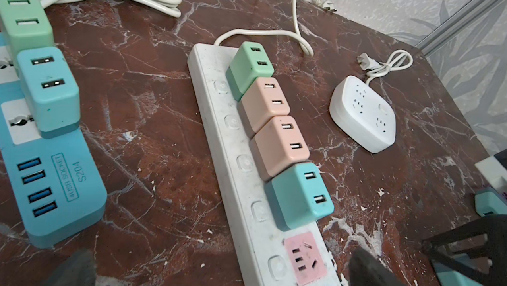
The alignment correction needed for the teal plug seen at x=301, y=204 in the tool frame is 6.3 cm to the right and 6.5 cm down.
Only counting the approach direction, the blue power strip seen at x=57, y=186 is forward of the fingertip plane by 8.0 cm.
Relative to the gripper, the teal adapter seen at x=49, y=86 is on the left.
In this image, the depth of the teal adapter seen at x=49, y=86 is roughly 16.9 cm.
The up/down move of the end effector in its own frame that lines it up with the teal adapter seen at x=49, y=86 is 2.6 cm up.
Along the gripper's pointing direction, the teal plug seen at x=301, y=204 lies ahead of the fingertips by 9.4 cm.
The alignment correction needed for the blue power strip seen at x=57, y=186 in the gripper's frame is 10.8 cm to the left and 3.4 cm down.
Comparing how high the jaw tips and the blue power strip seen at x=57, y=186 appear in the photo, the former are lower.
